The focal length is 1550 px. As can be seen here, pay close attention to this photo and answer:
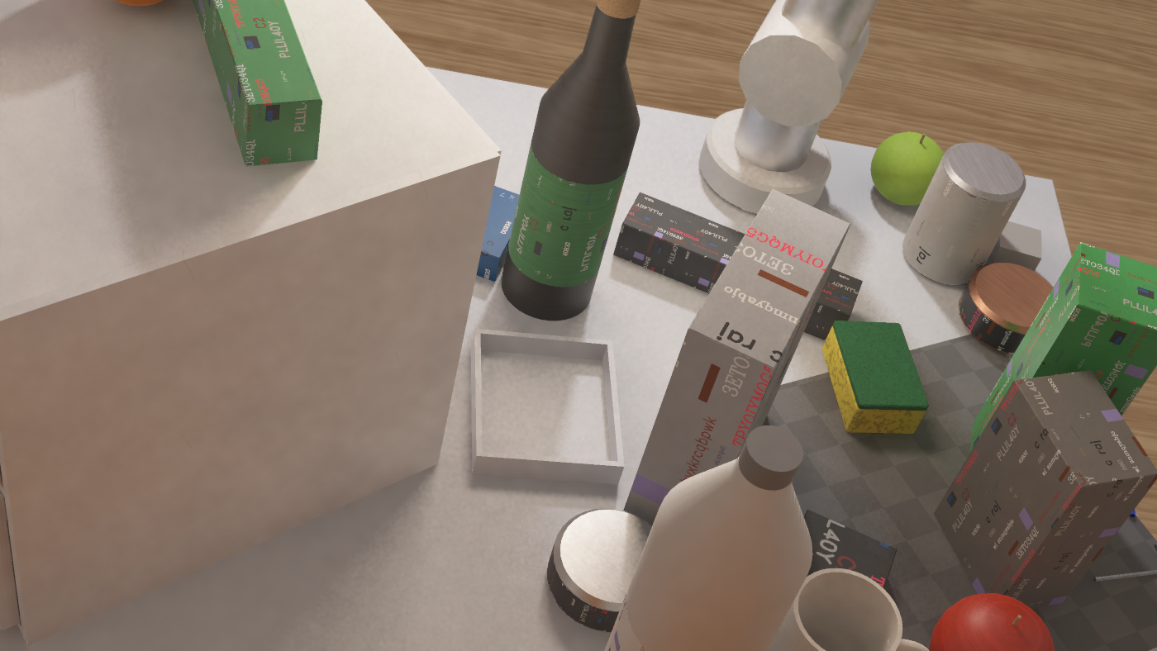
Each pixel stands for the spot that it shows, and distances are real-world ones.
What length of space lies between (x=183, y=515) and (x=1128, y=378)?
0.66 metres

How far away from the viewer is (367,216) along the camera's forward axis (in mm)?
882

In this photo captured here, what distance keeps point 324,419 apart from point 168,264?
21.9cm

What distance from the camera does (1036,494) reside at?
106.6 centimetres

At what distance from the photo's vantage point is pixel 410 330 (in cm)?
99.0

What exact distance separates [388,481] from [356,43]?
321 millimetres

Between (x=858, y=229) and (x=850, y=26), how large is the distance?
0.21m

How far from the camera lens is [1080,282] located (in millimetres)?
1085

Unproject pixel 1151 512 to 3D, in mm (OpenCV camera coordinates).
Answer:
(905, 296, 2445)

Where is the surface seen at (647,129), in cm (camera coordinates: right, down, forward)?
(6.4, -18.3, 144.6)

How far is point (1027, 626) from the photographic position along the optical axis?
1.04 metres

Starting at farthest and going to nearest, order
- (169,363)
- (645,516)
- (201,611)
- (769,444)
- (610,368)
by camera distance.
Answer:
(610,368) > (645,516) > (201,611) > (169,363) > (769,444)

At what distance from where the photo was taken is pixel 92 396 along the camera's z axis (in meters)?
0.85

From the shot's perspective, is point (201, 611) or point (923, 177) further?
point (923, 177)

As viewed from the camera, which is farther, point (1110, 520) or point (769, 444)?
point (1110, 520)

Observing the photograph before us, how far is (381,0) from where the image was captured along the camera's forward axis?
9.743ft

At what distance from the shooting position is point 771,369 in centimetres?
96.8
